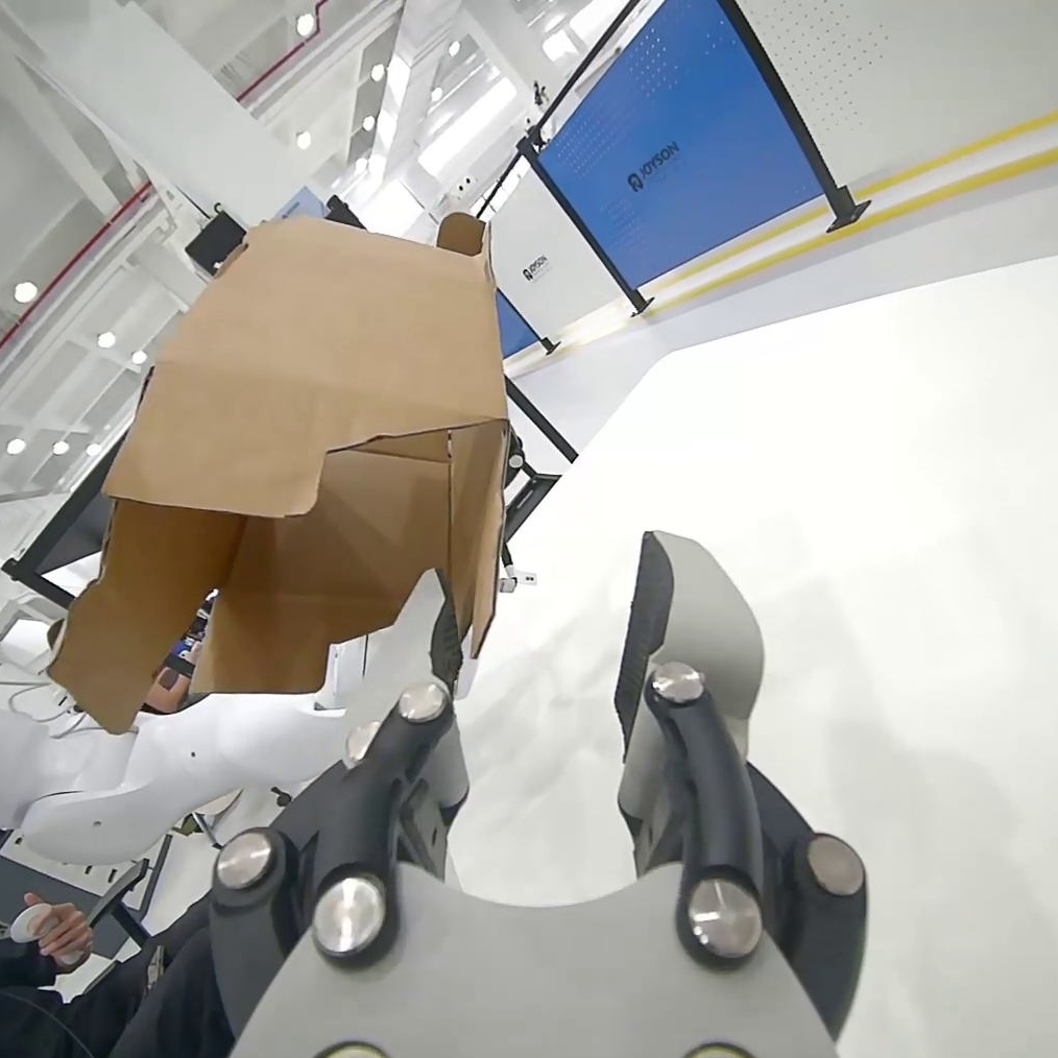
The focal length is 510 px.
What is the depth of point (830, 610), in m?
0.287
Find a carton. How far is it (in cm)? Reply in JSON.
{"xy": [312, 453], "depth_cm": 11.0}
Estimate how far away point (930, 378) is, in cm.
34.0
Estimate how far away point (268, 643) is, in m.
0.172
